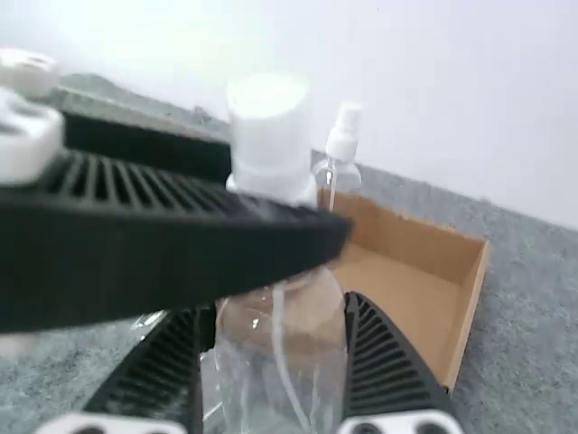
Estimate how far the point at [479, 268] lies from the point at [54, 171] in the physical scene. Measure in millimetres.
300 millimetres.

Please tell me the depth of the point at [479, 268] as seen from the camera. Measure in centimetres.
30.5 centimetres.

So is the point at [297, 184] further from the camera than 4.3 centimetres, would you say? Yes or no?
Yes.

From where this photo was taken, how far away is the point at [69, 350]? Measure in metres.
0.281 metres.

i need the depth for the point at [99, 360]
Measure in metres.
0.277 metres.

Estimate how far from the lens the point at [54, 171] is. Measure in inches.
2.5 inches.

